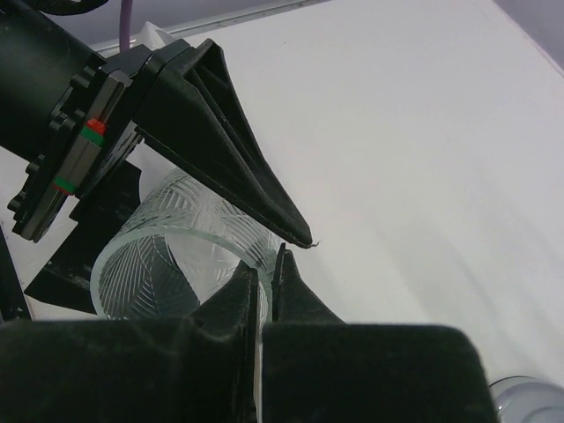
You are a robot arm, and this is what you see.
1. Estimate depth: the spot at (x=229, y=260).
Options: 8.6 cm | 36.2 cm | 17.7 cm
17.7 cm
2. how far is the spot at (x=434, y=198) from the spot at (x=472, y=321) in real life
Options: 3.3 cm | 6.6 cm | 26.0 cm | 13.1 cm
13.1 cm
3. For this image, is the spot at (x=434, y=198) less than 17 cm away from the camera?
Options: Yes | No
No
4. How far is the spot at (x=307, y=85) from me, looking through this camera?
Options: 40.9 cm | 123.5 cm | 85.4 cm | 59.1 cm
40.9 cm
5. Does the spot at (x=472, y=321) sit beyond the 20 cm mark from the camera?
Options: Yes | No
Yes
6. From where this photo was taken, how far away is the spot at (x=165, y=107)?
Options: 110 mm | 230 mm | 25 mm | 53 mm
110 mm
